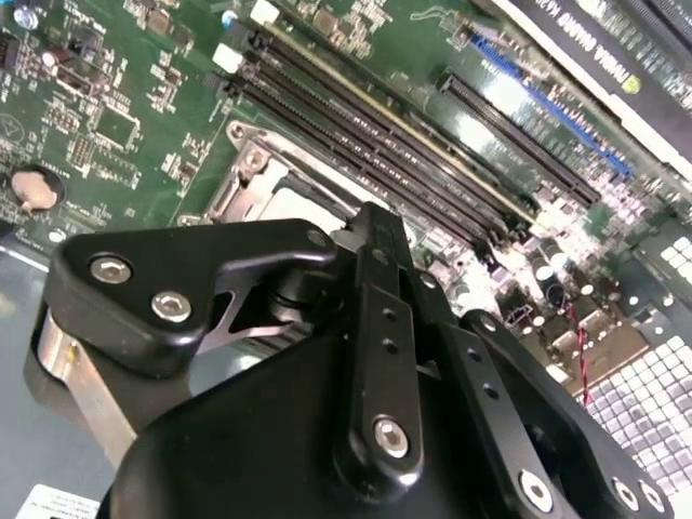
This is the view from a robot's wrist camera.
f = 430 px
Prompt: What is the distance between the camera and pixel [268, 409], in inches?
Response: 2.6 in

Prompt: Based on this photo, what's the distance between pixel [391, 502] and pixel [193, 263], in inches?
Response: 2.2 in

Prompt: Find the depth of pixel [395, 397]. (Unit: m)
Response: 0.070 m

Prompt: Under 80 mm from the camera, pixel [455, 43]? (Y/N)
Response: N

